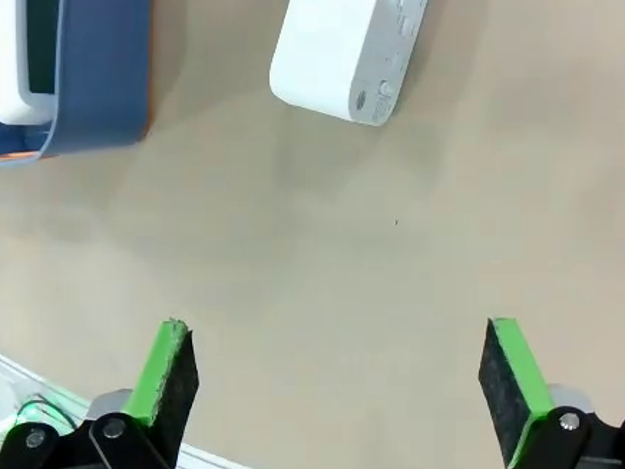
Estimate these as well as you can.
Could you estimate how far the spot at column 347, row 211 is from the camera?
Answer:
319 millimetres
What's the depth to the spot at column 178, row 223?
Answer:
383 millimetres
how far is it the spot at column 291, row 362 to the spot at column 544, row 88
Answer:
239 millimetres
